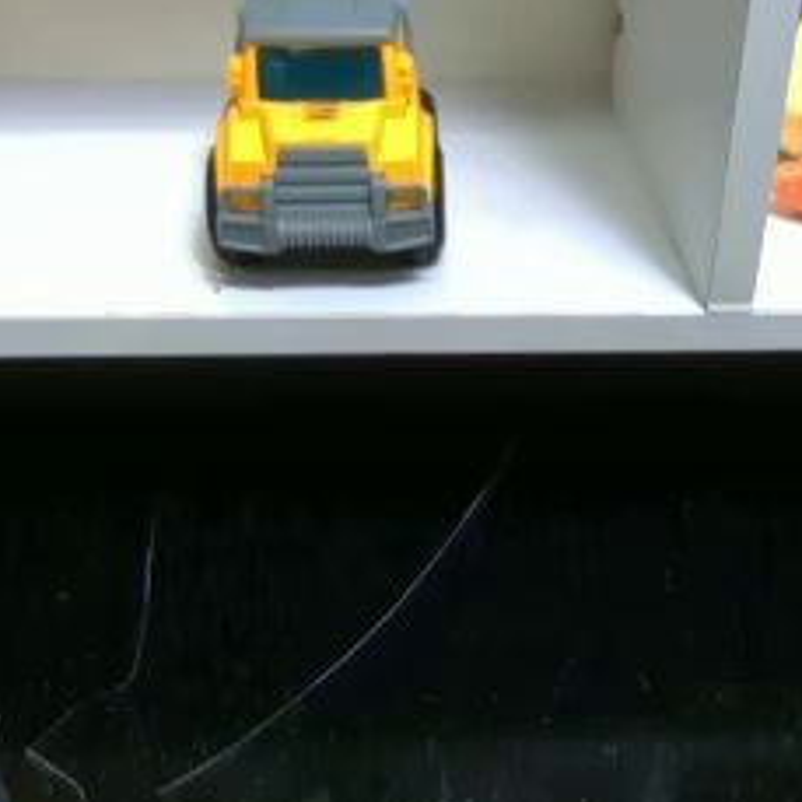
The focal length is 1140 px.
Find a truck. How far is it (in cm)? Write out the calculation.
Position in the image: (320, 113)
Edge pixels: (225, 106), (432, 106)
Size in pixels = 432 − 225 = 207 px
True size ≈ 5.2 cm
Depth = focal length × true size / size in pixels = 1140 × 5.2 / 207 = 28.6 cm
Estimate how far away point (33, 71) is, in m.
0.442
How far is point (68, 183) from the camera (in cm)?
35.7
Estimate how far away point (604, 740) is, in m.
0.301
